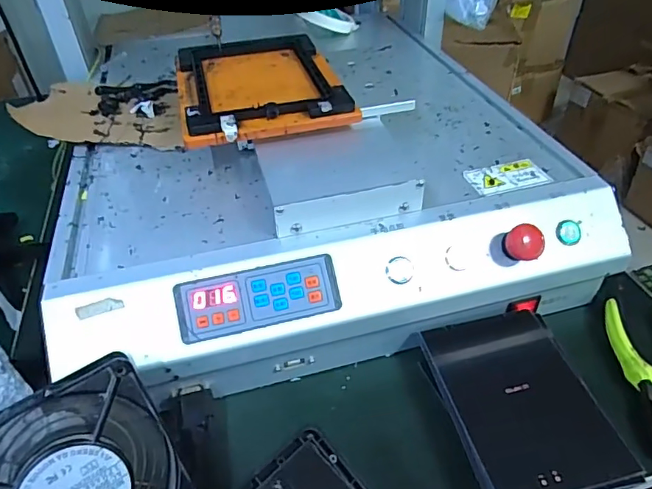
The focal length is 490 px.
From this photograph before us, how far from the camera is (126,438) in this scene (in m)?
0.339

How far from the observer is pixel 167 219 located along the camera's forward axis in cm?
40.6

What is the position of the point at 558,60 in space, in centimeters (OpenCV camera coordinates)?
(97.1, -77.0, 204.9)

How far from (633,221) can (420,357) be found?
5.572ft

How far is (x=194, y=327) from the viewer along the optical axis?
35.2cm

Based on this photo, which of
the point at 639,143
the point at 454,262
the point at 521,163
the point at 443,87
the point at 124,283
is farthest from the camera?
the point at 639,143

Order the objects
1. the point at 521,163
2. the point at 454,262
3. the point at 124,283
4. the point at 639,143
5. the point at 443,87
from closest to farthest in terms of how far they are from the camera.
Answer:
the point at 124,283
the point at 454,262
the point at 521,163
the point at 443,87
the point at 639,143

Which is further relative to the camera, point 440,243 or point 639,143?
point 639,143

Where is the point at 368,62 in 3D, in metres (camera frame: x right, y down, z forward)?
(0.046, -0.197, 0.535)

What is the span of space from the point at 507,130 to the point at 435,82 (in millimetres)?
134

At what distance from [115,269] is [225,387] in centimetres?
13.0

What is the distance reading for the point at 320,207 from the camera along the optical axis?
37.4 cm

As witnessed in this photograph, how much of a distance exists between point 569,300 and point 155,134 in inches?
16.86

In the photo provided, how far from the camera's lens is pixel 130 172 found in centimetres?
45.7

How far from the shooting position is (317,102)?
1.405 feet

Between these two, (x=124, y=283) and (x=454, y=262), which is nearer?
(x=124, y=283)

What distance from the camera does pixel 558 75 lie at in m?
2.090

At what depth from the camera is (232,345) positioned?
0.356m

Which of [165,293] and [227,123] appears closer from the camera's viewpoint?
[165,293]

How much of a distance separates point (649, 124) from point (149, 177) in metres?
1.824

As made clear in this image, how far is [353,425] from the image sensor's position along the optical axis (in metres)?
0.390

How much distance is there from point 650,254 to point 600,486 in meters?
1.682

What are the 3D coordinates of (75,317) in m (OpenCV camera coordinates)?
(-0.172, 0.050, 0.343)
